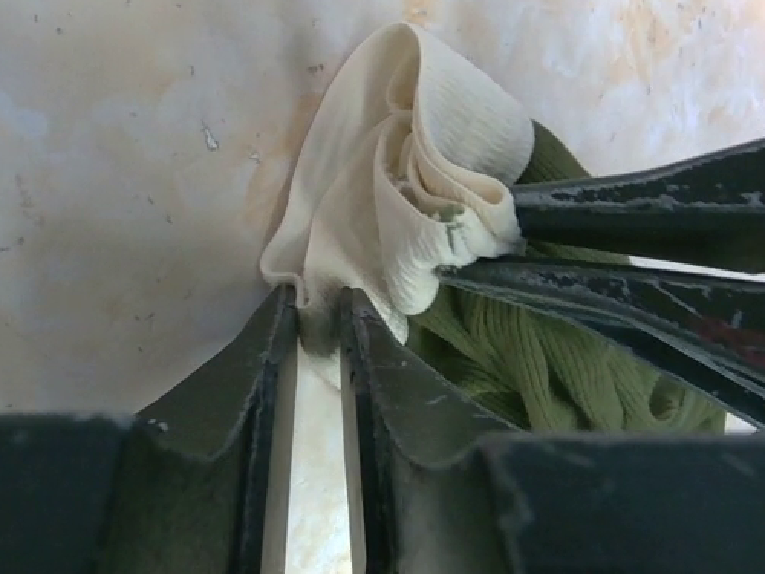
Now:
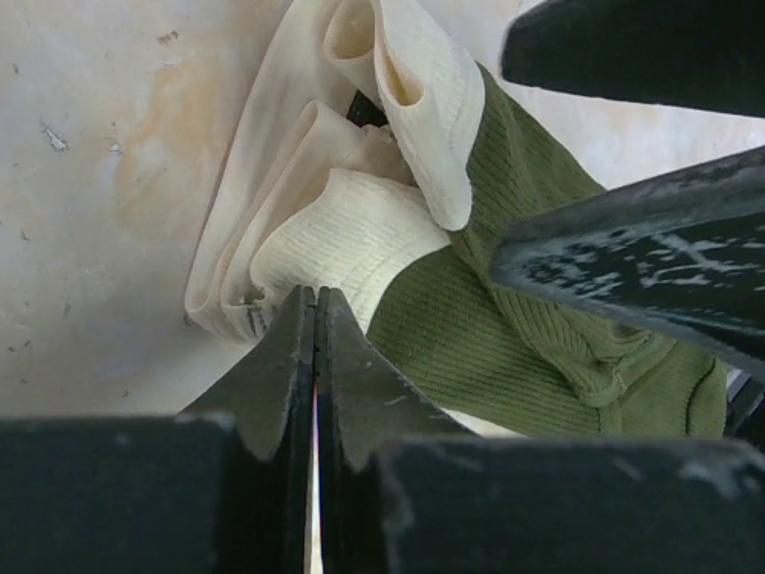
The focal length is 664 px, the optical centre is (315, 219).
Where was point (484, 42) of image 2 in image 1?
[566, 126]
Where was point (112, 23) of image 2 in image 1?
[274, 47]
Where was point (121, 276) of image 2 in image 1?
[236, 272]
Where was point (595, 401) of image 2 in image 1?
hidden
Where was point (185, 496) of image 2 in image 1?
on the gripper
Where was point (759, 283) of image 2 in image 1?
moved
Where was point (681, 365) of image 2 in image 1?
hidden
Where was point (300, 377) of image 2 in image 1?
on the gripper
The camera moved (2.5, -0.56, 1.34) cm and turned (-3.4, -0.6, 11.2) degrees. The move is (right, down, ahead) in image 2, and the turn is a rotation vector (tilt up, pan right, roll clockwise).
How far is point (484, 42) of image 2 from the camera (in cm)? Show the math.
Same point in image 1: (566, 126)
Lens distortion: small
Corrected for the turn = (566, 126) rotated by (3.4, 0.6, -11.2) degrees = (550, 37)
Disparity in x = 550 - 484 = 66 px
Pixels from centre = 550 - 315 = 235 px
Depth = (focal length · move right - pixels from centre · move ahead) / disparity = (664 · 2.5 - 235 · 1.34) / 66 = (1660 - 314.9) / 66 = 1345.1 / 66 = 20.4 cm
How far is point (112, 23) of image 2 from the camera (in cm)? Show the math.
Same point in image 1: (274, 47)
Lens distortion: small
Corrected for the turn = (274, 47) rotated by (3.4, 0.6, -11.2) degrees = (243, 15)
Disparity in x = 243 - 112 = 131 px
Pixels from centre = 243 - 315 = -72 px
Depth = (focal length · move right - pixels from centre · move ahead) / disparity = (664 · 2.5 - (-72) · 1.34) / 131 = (1660 - (-96.48)) / 131 = 1756.48 / 131 = 13.4 cm
